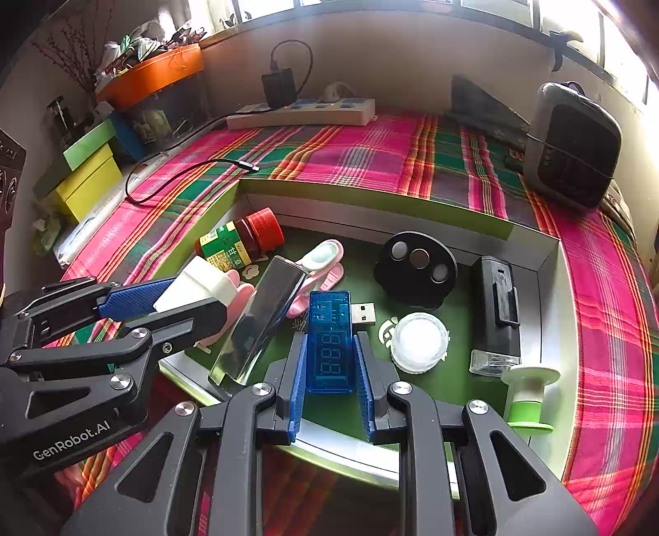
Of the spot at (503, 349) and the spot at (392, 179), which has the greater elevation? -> It's the spot at (503, 349).
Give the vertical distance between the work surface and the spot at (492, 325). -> It's 0.8 inches up.
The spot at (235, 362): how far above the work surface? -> It's 0.6 inches up.
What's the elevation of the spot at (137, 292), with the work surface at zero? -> It's 1.8 inches up.
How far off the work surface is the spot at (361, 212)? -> It's 0.8 inches up.
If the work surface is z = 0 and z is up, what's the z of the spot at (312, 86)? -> Its height is 1.7 inches.
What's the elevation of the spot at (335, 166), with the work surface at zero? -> It's 0.0 inches up.
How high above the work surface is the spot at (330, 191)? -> Its height is 1.2 inches.
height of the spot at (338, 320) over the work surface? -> It's 0.6 inches up.
